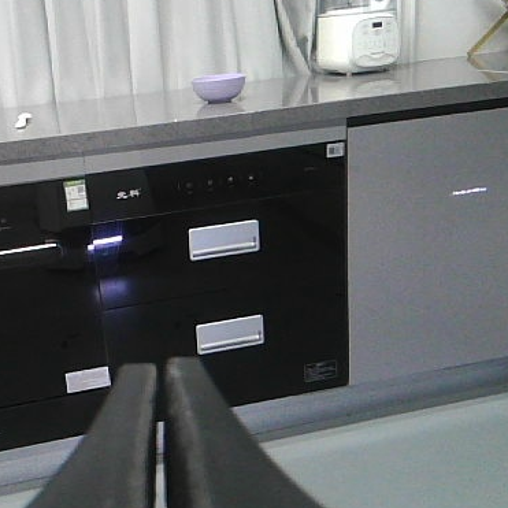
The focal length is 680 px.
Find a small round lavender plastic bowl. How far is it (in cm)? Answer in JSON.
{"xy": [212, 86], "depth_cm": 157.7}
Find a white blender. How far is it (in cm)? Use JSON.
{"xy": [358, 25], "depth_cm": 185.4}
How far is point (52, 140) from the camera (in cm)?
137.3
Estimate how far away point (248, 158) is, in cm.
147.4
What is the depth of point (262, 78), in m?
2.062
